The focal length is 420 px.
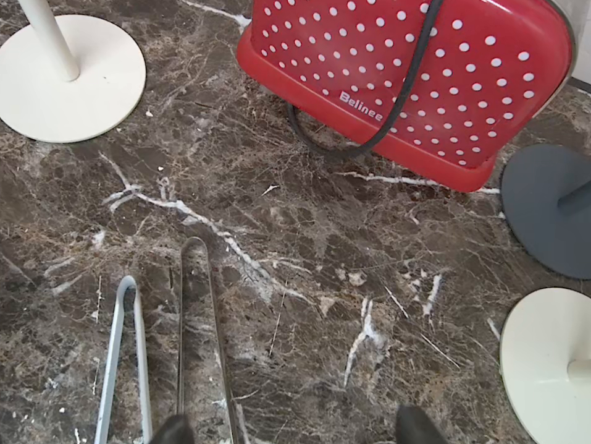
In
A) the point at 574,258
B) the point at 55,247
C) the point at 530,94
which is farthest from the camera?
the point at 574,258

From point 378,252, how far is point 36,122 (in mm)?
330

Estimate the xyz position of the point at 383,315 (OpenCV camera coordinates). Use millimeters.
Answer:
(76, 74, 364)

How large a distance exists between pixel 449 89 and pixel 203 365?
0.901ft

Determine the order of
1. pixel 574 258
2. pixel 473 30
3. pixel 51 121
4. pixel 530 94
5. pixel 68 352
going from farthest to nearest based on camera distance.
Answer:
pixel 574 258 > pixel 51 121 > pixel 68 352 > pixel 530 94 > pixel 473 30

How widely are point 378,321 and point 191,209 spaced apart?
18.7cm

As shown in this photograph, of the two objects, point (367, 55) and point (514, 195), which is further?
point (514, 195)

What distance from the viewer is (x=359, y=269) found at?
37.5 centimetres

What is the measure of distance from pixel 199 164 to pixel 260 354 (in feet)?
0.55

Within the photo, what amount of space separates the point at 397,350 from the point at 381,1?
25.6 centimetres

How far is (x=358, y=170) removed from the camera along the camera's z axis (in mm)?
410

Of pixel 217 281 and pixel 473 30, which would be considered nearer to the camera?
pixel 473 30

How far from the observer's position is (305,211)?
386 mm

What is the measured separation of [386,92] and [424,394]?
0.770ft

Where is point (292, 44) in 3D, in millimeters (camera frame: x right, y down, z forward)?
(-2, -146, 355)

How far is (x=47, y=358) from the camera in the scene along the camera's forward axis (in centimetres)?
31.4

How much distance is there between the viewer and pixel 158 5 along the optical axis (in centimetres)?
44.1

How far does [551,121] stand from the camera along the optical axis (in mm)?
470

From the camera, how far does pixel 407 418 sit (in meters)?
0.09

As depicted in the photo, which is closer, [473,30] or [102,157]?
[473,30]

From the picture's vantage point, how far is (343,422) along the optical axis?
0.33m

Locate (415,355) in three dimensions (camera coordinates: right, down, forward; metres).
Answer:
(0.102, 0.104, 0.357)

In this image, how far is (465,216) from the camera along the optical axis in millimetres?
410
